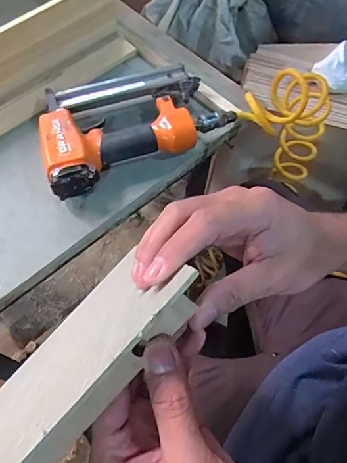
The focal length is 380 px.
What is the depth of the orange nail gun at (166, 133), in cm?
52.9
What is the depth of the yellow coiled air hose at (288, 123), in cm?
59.3
